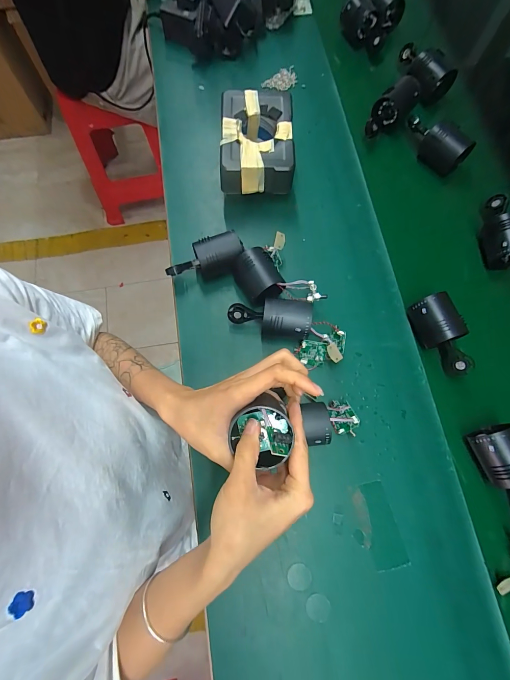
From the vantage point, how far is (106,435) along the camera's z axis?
261 mm

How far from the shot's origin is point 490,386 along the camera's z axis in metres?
0.980

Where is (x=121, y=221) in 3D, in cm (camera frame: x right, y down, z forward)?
(-64.7, -55.1, 145.6)

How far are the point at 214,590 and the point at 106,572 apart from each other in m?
0.086

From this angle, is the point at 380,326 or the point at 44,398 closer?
the point at 44,398

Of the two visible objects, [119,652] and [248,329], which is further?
[248,329]

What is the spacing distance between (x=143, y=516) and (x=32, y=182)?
5.783ft

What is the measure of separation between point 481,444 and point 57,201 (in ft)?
5.867

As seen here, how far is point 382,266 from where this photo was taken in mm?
504

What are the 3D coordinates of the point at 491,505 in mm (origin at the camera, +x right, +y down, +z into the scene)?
(320, 230, 414)

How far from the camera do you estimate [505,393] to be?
0.950 meters

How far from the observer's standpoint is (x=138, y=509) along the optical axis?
0.909 feet

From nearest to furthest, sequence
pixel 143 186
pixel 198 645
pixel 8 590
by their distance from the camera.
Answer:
pixel 8 590
pixel 198 645
pixel 143 186

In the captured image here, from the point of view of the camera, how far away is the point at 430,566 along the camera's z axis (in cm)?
36.3

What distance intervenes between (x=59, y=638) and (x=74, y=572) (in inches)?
1.41

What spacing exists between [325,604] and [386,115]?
0.774 metres

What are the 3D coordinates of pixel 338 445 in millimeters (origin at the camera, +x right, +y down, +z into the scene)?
(111, 147, 409)

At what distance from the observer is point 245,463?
0.231 meters

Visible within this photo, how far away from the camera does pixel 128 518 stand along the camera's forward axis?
0.257 metres

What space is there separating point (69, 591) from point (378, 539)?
346 millimetres

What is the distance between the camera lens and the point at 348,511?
0.382 meters

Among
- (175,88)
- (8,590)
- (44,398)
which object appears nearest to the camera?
(8,590)
